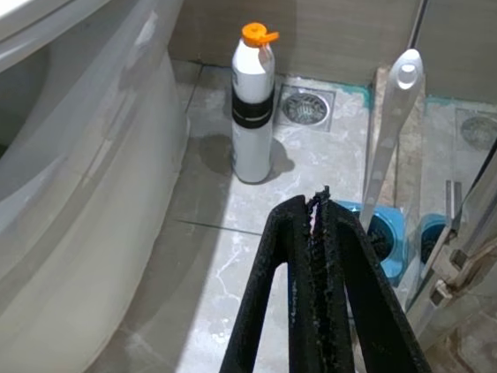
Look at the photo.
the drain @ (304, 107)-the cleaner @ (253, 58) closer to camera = The cleaner.
